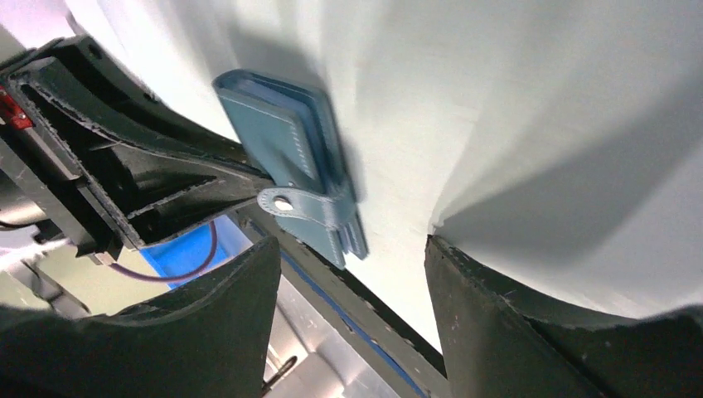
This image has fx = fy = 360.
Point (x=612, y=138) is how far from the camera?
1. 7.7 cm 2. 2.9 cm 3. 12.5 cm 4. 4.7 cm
1
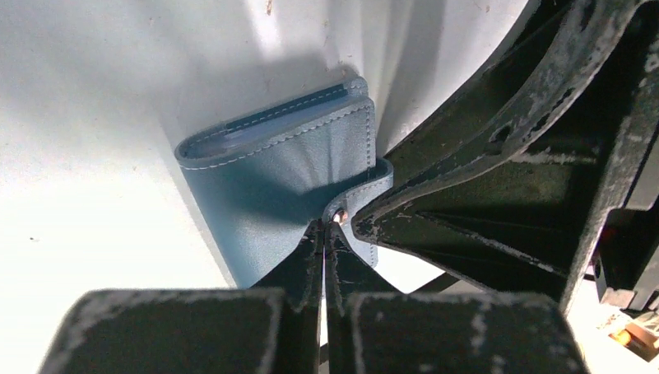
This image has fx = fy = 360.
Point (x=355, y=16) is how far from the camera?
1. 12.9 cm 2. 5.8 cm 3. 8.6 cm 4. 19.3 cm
1
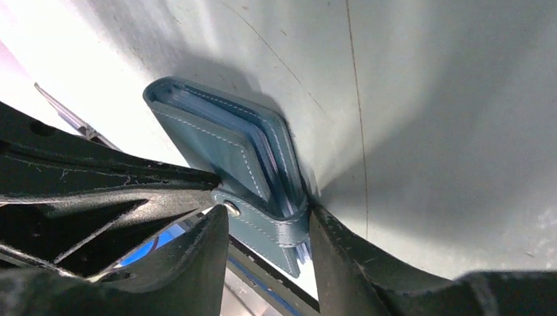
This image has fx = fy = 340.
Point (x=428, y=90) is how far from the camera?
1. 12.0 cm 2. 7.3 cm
2
